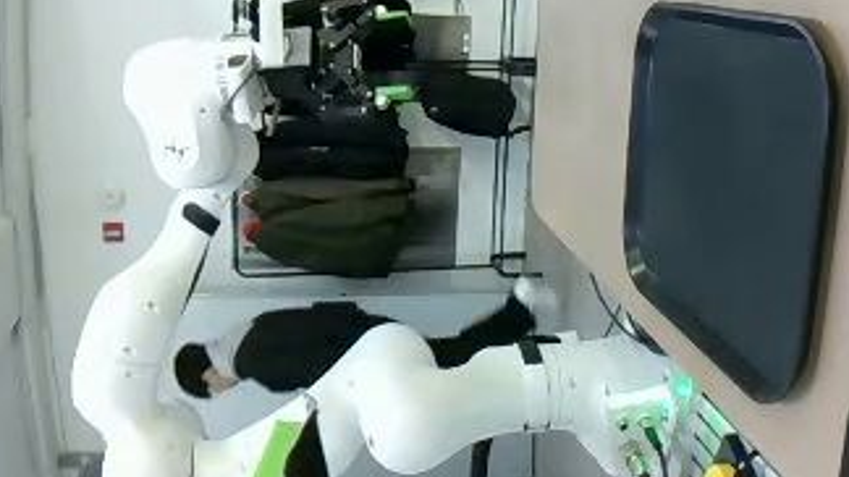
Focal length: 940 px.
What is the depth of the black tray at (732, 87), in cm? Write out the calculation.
True size ~ 26.3 cm
Edge pixels: (714, 359), (743, 14)
Apparent size = sqrt((743 - 714)**2 + (359 - 14)**2) = 346 px
Depth = focal length * true size / apparent size = 940 * 26.3 / 346 = 71.5 cm
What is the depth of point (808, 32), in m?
0.578
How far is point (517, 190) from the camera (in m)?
4.831
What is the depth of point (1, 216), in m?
3.689
